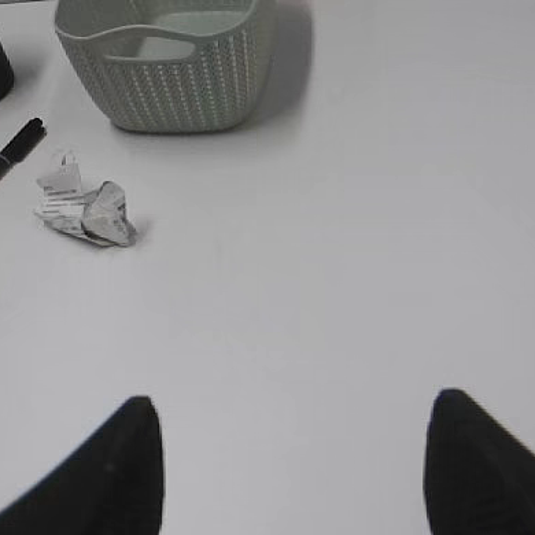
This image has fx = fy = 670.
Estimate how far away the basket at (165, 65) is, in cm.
48.8
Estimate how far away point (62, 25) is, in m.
0.49
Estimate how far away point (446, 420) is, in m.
0.11
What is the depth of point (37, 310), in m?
0.44
